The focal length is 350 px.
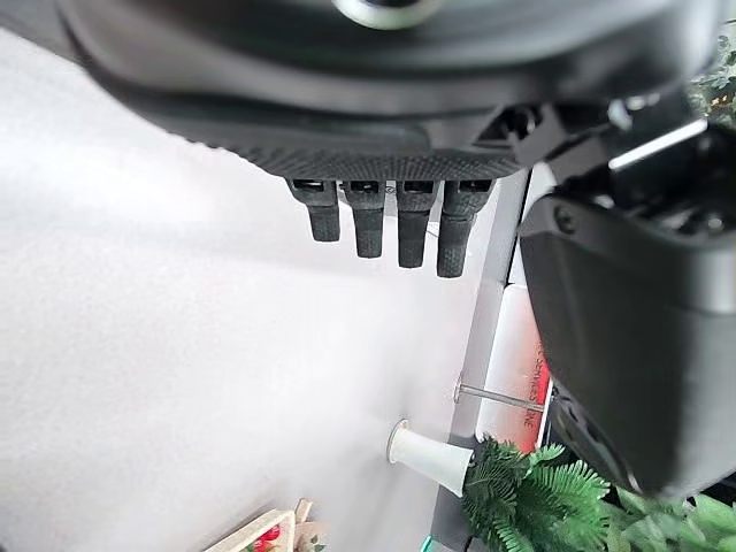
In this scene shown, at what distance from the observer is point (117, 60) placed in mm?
49

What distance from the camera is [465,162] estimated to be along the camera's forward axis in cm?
6.8

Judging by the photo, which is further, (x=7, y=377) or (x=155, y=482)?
(x=155, y=482)

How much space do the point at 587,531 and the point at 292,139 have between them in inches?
60.40

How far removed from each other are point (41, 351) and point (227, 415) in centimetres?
42.4

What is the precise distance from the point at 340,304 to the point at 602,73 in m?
1.195

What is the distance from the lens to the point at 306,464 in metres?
1.194

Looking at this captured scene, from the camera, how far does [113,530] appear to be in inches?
26.17

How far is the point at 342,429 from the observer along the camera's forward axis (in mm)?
1365

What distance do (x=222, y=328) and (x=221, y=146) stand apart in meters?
0.841

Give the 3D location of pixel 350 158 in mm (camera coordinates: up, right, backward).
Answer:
(25, -7, -66)

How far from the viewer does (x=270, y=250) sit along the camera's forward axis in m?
0.904

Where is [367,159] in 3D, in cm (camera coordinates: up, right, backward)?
(2.5, -0.3, -6.7)

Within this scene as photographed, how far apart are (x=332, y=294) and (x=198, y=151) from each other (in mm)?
593

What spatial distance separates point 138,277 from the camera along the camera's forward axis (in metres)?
0.641

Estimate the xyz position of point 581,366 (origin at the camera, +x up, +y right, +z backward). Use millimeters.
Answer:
(-18, 45, -80)

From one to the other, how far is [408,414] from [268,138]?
2036 millimetres

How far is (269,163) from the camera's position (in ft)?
0.236

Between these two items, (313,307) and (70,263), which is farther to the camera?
(313,307)

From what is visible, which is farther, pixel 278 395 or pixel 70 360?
pixel 278 395

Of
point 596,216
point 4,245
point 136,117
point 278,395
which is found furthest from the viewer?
point 278,395

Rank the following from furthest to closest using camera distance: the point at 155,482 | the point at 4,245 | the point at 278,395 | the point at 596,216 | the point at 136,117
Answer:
1. the point at 278,395
2. the point at 155,482
3. the point at 136,117
4. the point at 4,245
5. the point at 596,216

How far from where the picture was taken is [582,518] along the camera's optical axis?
3.890ft
